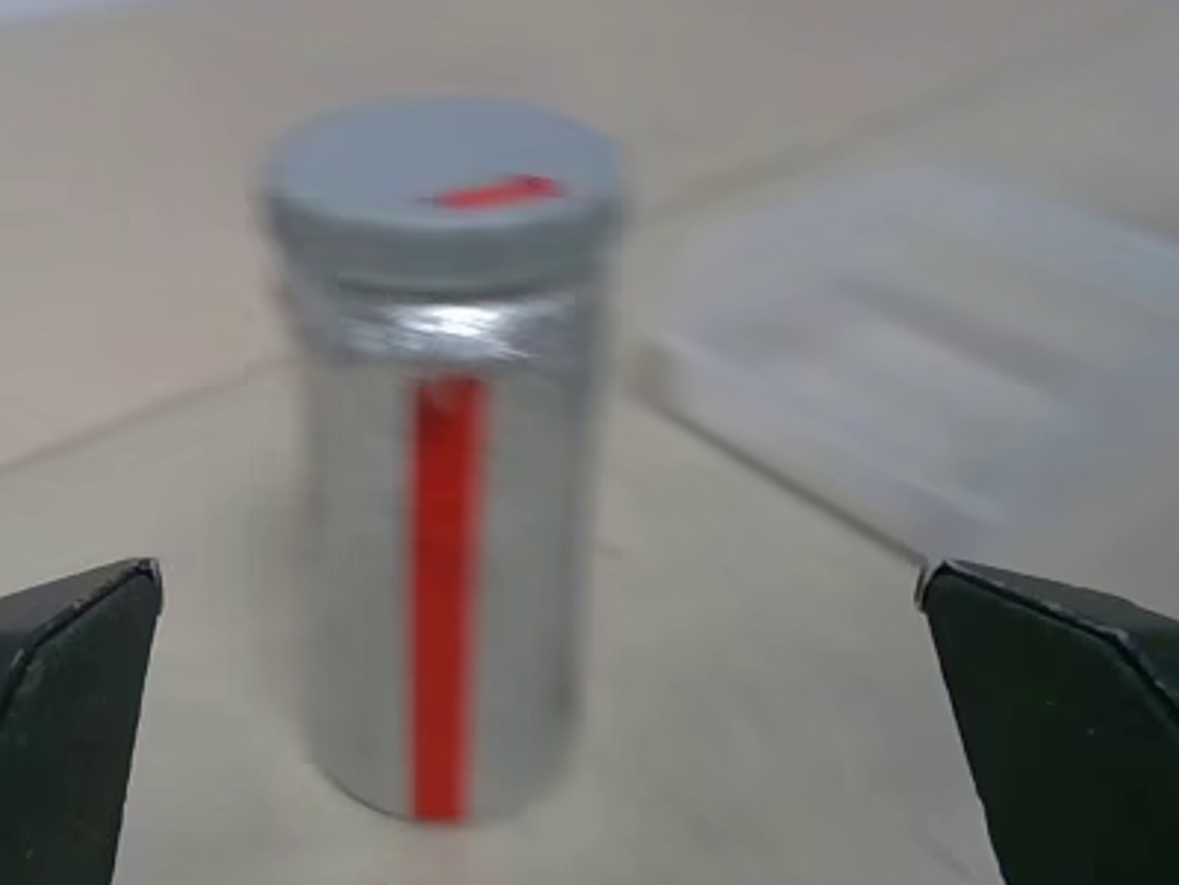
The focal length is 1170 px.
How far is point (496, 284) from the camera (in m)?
0.142
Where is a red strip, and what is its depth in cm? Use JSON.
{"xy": [449, 408], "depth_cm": 15.0}
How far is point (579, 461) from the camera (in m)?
0.171
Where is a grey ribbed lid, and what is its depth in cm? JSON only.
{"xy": [443, 190], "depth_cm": 14.3}
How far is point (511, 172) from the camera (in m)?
0.148
